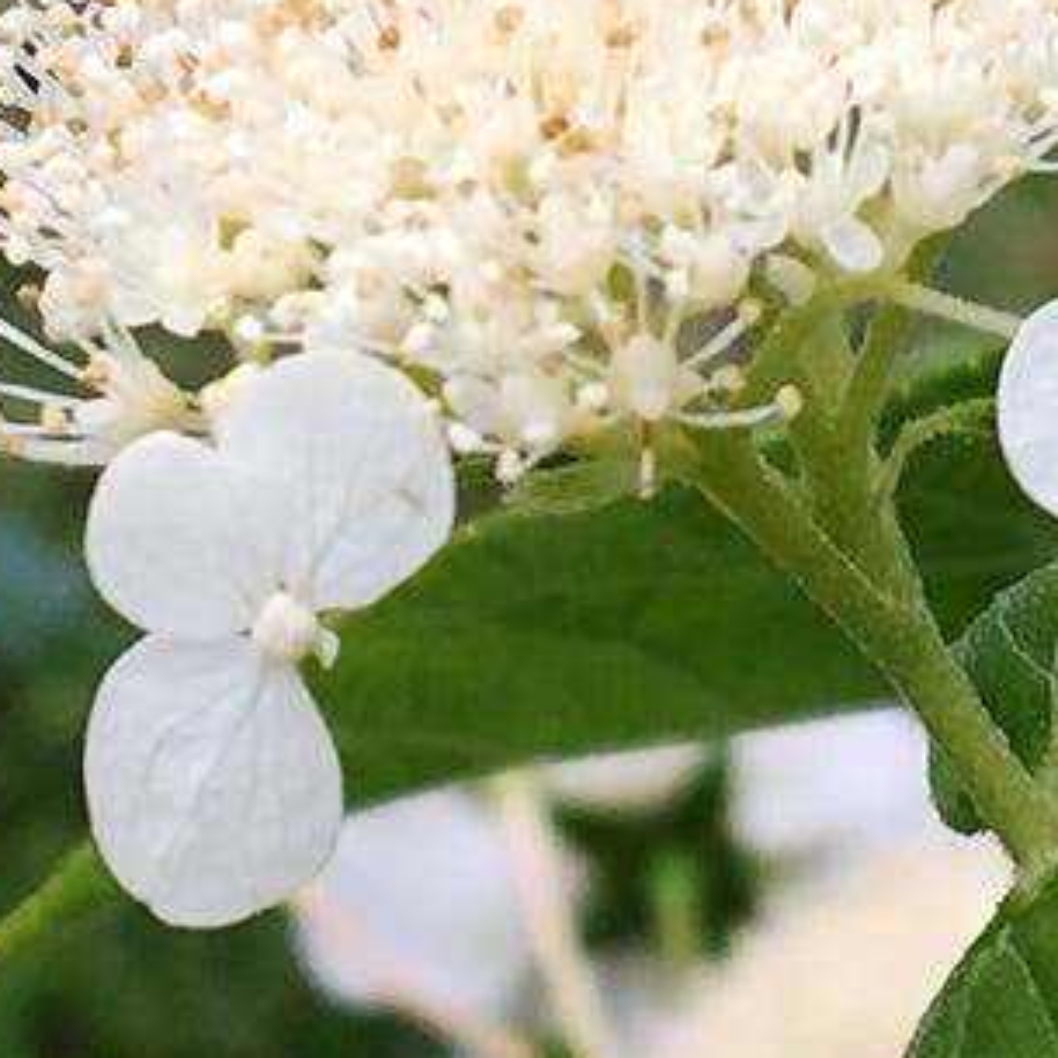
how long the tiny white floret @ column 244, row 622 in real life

roughly 14 millimeters

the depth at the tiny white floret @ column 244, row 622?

roughly 141 millimeters

